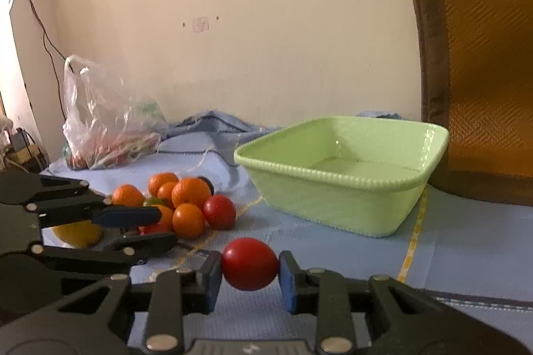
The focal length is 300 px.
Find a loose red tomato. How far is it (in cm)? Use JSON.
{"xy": [219, 212], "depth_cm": 25.0}
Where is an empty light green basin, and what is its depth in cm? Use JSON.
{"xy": [335, 207], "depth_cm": 20.7}
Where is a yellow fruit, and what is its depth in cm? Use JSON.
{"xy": [78, 233], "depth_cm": 25.5}
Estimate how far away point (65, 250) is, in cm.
15.0
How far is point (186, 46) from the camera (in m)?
0.494
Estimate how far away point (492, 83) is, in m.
0.248
